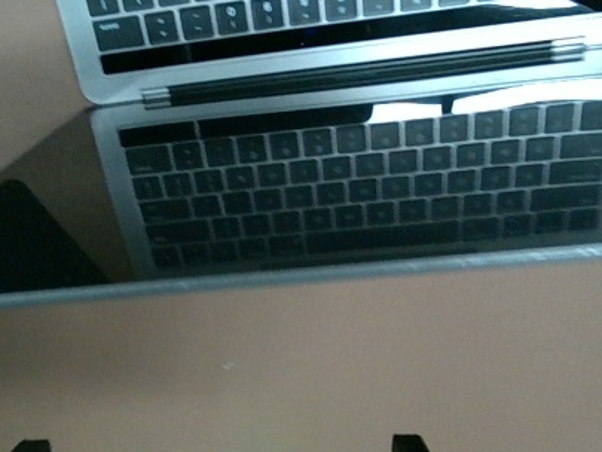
### Using depth, how far is the point at (336,63) from the point at (587,119)?
0.127m

### Out of the point at (315,34) and the point at (538,317), which is closer in?
the point at (315,34)

### is the camera less than 0.09m away from the point at (366,223)
nope

### Find the depth of the point at (309,347).
0.409m

